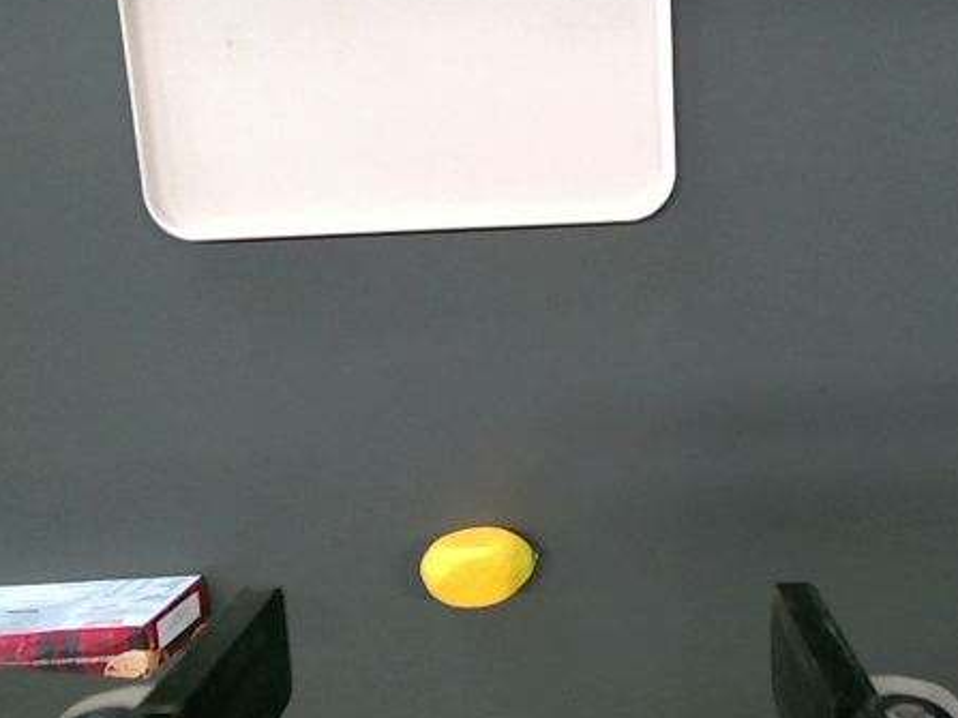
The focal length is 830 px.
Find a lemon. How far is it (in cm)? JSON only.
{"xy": [476, 564], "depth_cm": 60.7}
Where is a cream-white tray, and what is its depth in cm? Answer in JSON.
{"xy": [397, 22], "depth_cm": 57.9}
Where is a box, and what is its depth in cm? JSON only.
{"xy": [54, 624], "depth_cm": 58.6}
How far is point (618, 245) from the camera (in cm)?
60.1
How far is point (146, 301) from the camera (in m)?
0.617
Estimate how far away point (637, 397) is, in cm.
61.9
